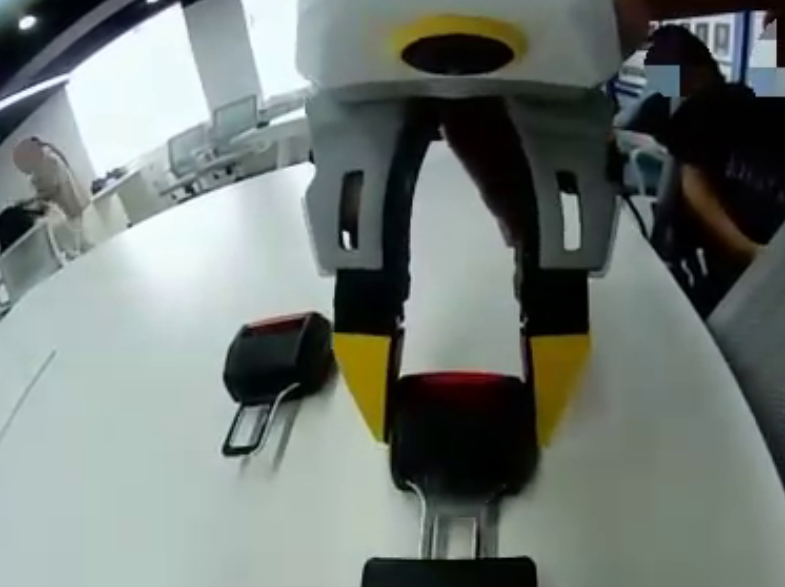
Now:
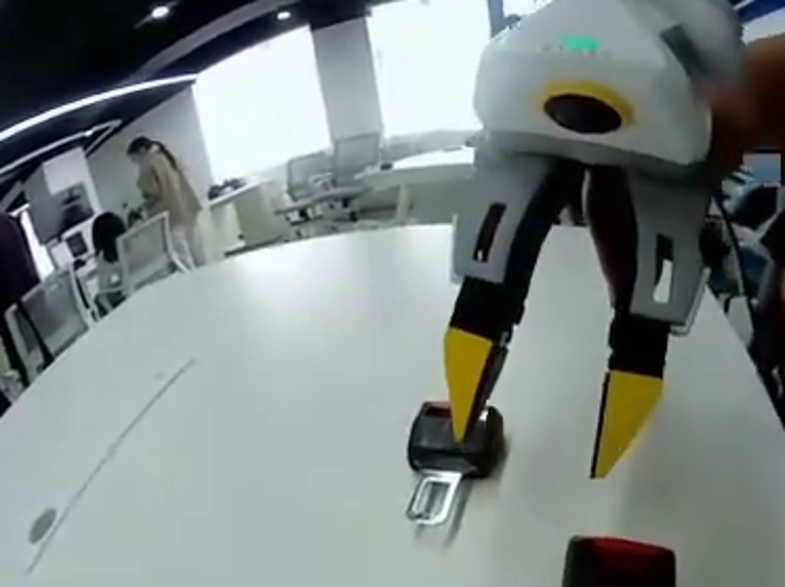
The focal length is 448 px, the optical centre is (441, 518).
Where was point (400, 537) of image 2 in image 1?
[225, 478]
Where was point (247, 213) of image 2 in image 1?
[131, 200]
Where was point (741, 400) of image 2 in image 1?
[627, 269]
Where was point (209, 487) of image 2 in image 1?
[59, 473]
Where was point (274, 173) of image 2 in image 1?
[155, 155]
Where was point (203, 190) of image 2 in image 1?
[87, 185]
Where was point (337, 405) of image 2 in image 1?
[174, 356]
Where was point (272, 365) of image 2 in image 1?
[120, 334]
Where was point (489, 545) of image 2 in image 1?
[318, 467]
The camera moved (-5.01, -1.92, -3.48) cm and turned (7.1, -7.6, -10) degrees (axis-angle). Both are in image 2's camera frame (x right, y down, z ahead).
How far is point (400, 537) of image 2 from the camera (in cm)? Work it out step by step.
In image 1: (225, 478)
Lens distortion: too large to triangulate
Depth ≈ 23.8 cm
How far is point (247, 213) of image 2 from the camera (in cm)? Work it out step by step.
In image 1: (131, 200)
Lens distortion: too large to triangulate
Depth ≈ 307.7 cm
